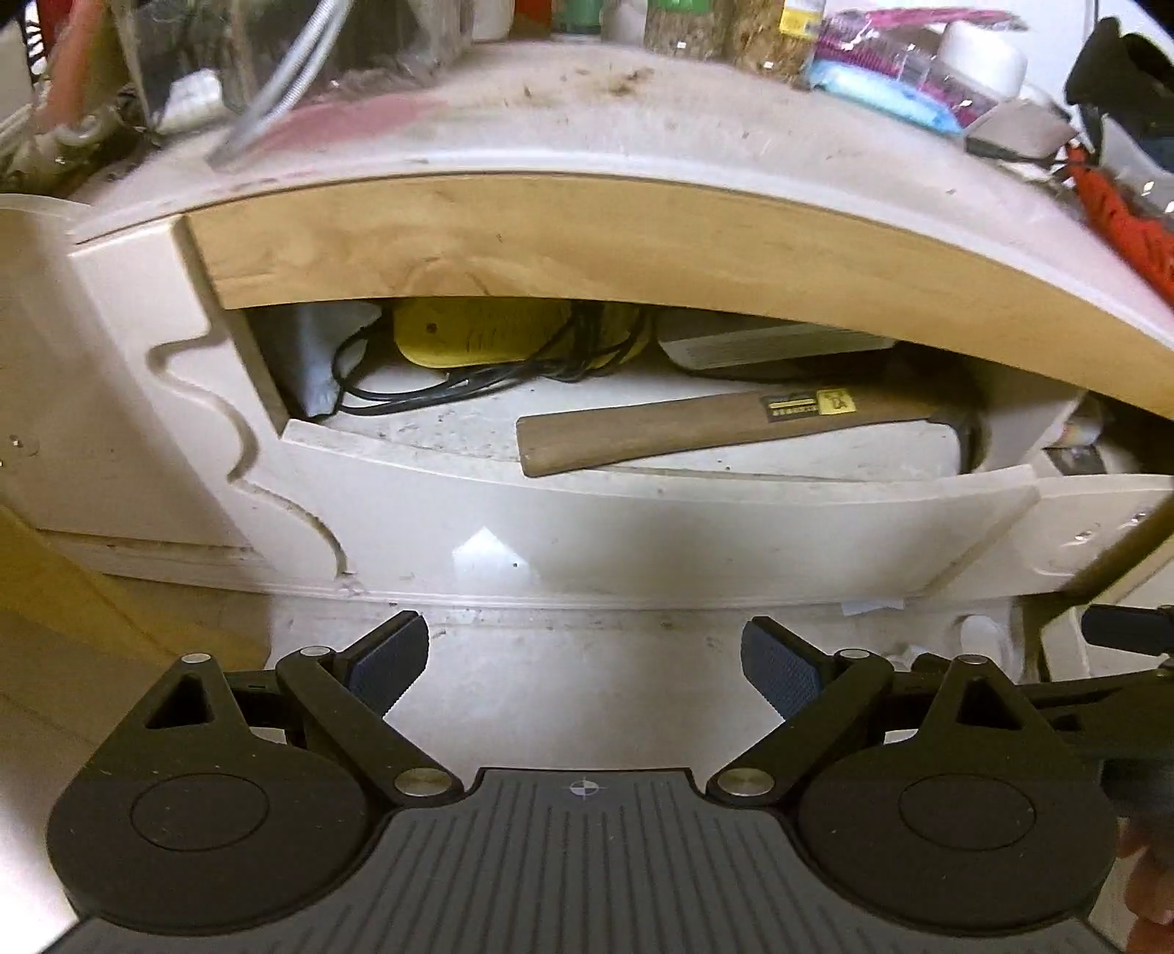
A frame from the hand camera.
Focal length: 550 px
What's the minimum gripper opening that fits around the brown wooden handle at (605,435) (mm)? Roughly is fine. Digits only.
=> 28
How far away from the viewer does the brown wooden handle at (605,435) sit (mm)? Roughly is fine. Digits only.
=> 282
